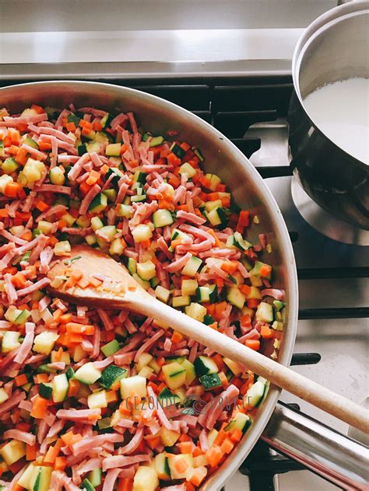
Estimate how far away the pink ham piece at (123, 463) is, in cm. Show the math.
Endpoints: (102, 464), (150, 456)
True span ≈ 2.8 cm
Span in the image = sqrt((150 - 102)^2 + (464 - 456)^2) = 49 px
Focal length ≈ 790 px
Depth = focal length * true span / span in the image = 790 * 2.8 / 49 = 45.1 cm
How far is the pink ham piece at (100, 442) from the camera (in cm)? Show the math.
Endpoints: (71, 450), (121, 435)
True span ≈ 3.1 cm
Span in the image = sqrt((121 - 71)^2 + (450 - 435)^2) = 52 px
Depth = focal length * true span / span in the image = 790 * 3.1 / 52 = 47.1 cm
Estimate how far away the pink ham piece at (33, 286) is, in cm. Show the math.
Endpoints: (17, 295), (49, 279)
True span ≈ 2.3 cm
Span in the image = sqrt((49 - 17)^2 + (295 - 279)^2) = 36 px
Depth = focal length * true span / span in the image = 790 * 2.3 / 36 = 50.5 cm
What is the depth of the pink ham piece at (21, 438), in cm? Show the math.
Endpoints: (4, 432), (35, 440)
True span ≈ 2.0 cm
Span in the image = sqrt((35 - 4)^2 + (440 - 432)^2) = 32 px
Depth = focal length * true span / span in the image = 790 * 2.0 / 32 = 49.4 cm
